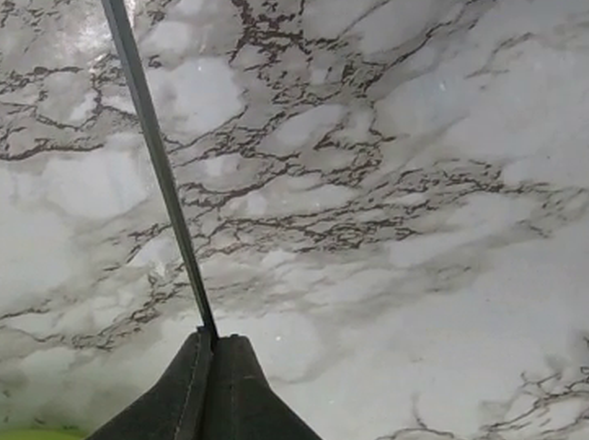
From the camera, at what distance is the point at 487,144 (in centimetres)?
19.5

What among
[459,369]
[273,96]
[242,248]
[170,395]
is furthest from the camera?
[459,369]

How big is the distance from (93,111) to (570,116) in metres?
0.139

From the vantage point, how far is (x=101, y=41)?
180 mm

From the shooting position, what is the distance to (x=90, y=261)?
0.210 m

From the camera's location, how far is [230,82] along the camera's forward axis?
0.609ft

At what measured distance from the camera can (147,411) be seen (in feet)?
0.301

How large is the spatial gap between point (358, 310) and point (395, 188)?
0.046 meters

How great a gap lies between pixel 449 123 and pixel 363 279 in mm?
57

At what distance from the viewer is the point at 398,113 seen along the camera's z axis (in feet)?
0.625

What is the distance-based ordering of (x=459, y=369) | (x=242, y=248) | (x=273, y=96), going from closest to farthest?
(x=273, y=96), (x=242, y=248), (x=459, y=369)

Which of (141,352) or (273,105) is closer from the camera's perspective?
(273,105)

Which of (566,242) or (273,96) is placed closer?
(273,96)

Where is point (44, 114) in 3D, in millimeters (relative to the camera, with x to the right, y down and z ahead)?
(-75, -31, 188)

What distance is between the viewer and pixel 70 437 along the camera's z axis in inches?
9.22

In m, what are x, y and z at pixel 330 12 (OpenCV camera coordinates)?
(0.009, -0.056, 0.178)

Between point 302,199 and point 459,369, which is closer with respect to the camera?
point 302,199

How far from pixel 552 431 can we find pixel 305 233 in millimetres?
127

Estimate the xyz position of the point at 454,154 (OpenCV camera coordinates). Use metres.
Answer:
(0.047, -0.019, 0.196)

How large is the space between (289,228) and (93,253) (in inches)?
2.59

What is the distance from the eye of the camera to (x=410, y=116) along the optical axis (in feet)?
0.626

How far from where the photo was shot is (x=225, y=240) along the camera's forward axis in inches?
8.16

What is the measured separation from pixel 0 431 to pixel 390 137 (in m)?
0.189
